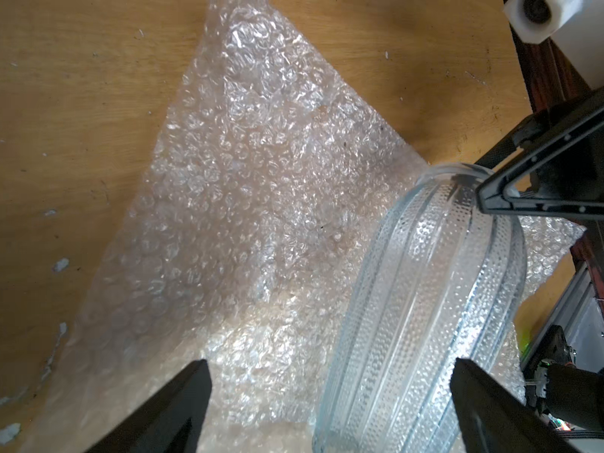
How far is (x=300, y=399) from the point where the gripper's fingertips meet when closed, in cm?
10.8

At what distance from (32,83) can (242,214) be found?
0.119 metres

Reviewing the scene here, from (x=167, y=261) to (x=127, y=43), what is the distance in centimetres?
12.4

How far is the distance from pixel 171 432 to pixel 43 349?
0.097 metres

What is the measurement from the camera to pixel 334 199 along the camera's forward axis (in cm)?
21.3

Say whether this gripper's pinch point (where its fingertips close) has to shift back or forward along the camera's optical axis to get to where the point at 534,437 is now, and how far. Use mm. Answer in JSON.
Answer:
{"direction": "back", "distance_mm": 39}

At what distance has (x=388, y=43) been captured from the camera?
27.4 centimetres

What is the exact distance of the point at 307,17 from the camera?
22.4cm

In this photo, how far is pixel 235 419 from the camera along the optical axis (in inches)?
6.36

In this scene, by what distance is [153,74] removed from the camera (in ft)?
0.537

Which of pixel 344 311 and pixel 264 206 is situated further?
pixel 344 311

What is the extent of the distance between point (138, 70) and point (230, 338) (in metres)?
0.164

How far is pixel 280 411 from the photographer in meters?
0.174

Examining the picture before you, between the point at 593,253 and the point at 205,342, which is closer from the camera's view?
the point at 205,342

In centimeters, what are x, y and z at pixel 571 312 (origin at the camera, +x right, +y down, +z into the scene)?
(49.1, 14.7, 42.2)

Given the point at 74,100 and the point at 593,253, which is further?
the point at 593,253

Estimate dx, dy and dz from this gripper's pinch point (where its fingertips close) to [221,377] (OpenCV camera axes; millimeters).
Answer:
(-57, 37, 66)

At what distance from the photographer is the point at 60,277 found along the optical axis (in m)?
0.134

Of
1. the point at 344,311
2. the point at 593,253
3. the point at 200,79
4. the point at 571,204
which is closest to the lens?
the point at 571,204

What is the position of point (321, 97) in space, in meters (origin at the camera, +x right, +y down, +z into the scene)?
(0.017, -0.104, 0.219)

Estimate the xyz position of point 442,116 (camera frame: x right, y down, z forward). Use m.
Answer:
(0.179, -0.131, 0.309)

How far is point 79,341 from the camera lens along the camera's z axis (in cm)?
13.4

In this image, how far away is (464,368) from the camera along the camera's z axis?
8.3 cm

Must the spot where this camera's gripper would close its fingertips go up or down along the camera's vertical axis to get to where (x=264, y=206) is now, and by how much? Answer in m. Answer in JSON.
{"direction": "up", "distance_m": 0.064}

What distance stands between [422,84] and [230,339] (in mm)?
325

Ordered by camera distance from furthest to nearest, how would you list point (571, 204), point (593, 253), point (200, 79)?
point (593, 253), point (200, 79), point (571, 204)

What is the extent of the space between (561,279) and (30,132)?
0.698 m
